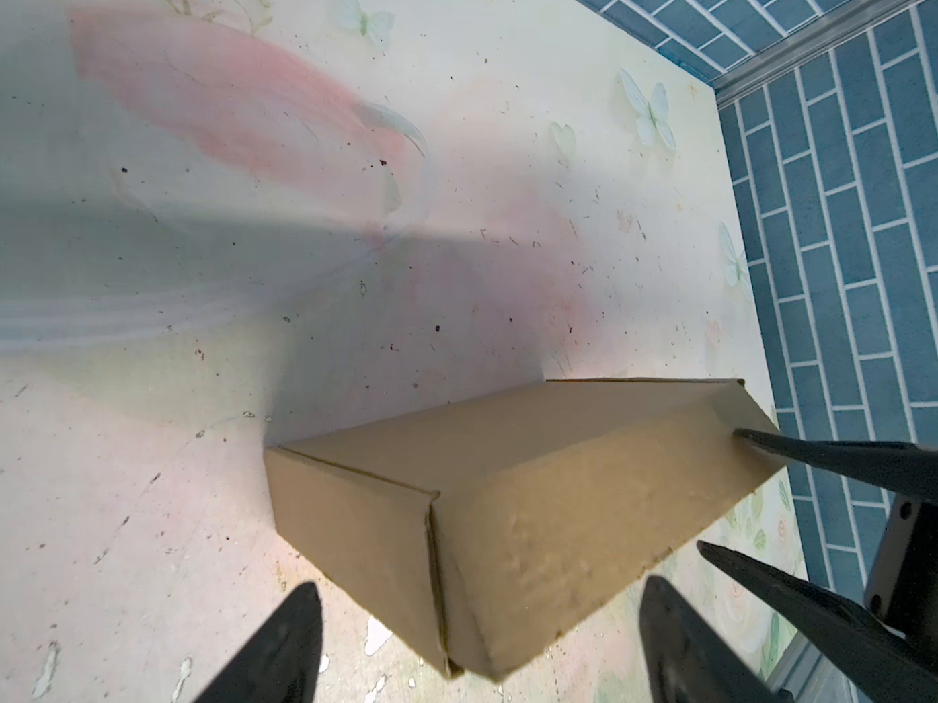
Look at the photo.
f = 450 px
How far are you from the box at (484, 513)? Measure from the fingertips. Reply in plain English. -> roughly 27 mm
